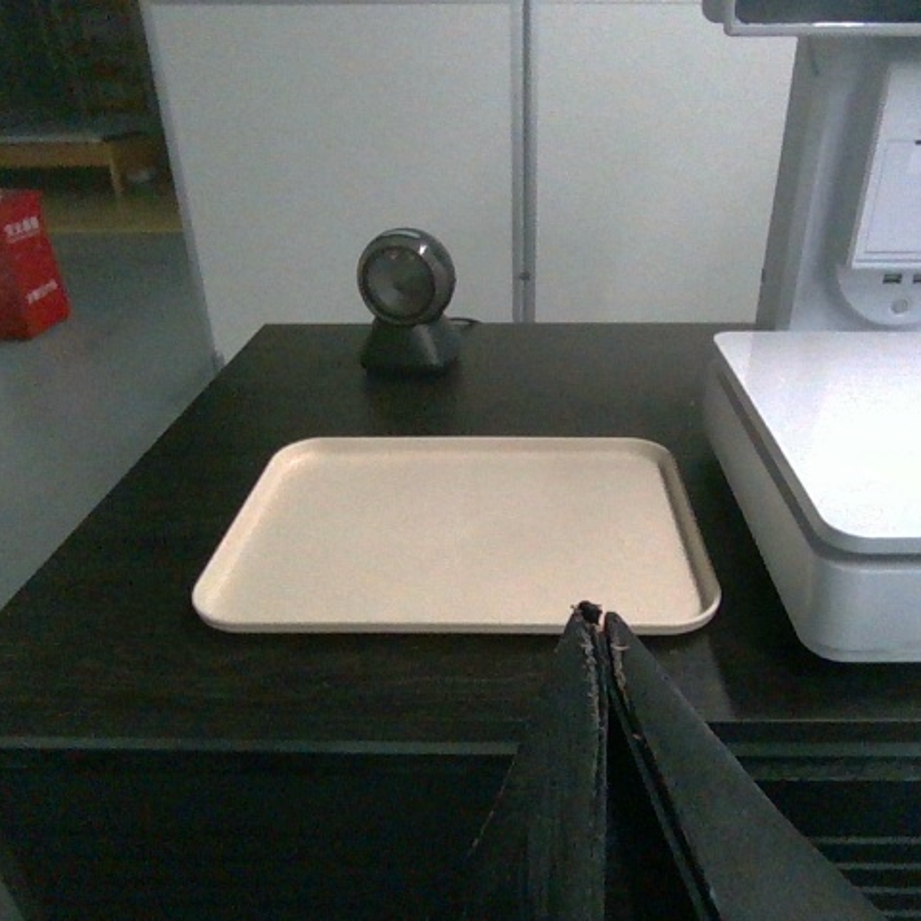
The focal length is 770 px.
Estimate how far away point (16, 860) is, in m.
0.420
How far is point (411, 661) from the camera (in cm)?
40.7
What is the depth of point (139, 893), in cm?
42.7
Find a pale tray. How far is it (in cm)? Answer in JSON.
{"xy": [361, 536], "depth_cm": 50.8}
